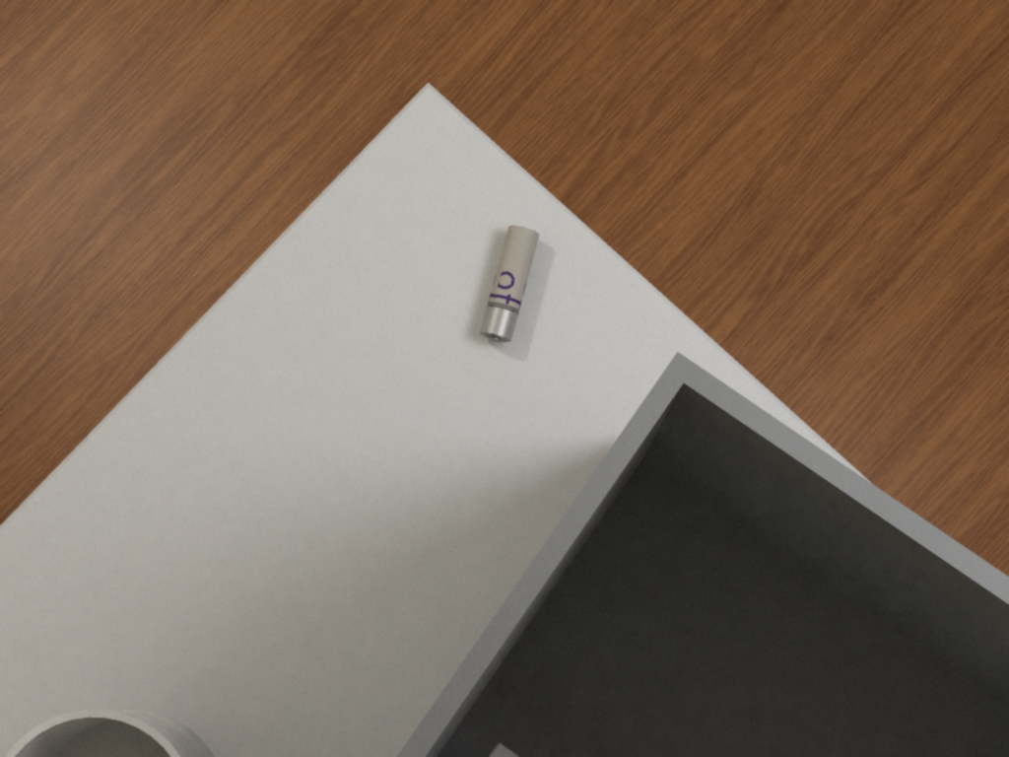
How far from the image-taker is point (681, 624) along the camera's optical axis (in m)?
0.935

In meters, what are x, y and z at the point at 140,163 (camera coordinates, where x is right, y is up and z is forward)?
(-0.273, 0.161, 1.618)

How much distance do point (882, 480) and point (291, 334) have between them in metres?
0.731

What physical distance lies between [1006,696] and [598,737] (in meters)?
0.173

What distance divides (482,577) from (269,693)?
0.344 feet

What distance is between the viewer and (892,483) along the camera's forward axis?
158.0cm

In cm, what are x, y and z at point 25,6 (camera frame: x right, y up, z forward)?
(-36.3, 28.2, 163.6)

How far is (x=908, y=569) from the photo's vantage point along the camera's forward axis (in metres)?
0.779

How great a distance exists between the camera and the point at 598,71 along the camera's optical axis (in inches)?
64.09

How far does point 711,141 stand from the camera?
1.620 m

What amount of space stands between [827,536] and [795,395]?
76.9 cm

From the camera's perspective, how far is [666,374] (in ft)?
2.401

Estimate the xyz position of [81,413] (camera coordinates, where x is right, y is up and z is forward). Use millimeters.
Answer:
(-311, -26, 1589)

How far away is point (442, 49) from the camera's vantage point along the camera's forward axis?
1631 mm

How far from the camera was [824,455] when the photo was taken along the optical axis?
0.727 metres

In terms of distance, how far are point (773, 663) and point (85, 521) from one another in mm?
306

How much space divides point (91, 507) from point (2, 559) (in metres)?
0.044

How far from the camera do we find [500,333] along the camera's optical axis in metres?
0.943
